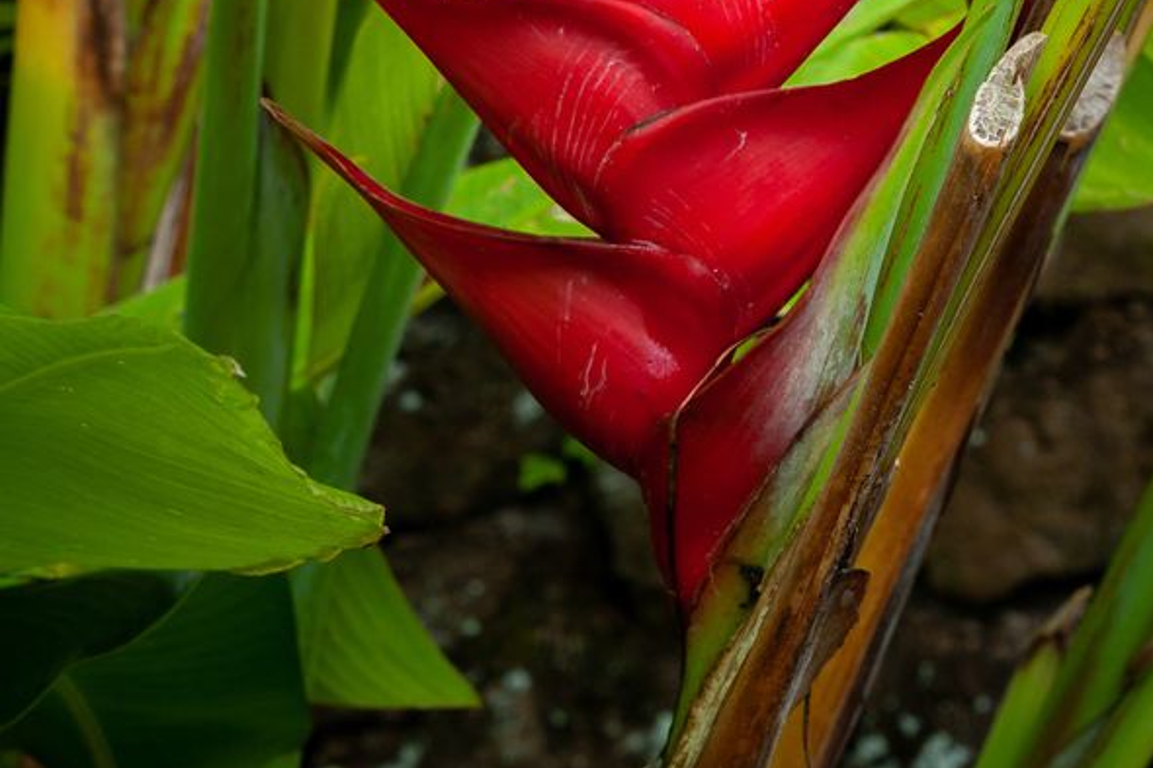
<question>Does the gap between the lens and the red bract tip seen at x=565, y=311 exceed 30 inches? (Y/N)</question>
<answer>N</answer>
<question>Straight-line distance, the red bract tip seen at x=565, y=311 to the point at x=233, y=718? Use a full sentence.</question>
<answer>In the real scene, the red bract tip seen at x=565, y=311 and the point at x=233, y=718 are separated by 10 inches, point to point.</answer>
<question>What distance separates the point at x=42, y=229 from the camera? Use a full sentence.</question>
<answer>The point at x=42, y=229 lies at roughly 42 inches from the camera.</answer>
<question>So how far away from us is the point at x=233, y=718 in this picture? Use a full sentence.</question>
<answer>The point at x=233, y=718 is at a depth of 31 inches.</answer>
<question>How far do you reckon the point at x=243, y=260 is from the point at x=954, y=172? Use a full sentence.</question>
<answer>In the real scene, the point at x=243, y=260 and the point at x=954, y=172 are separated by 12 inches, point to point.</answer>
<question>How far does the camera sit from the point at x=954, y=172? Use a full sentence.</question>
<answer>The point at x=954, y=172 sits 23 inches from the camera.</answer>
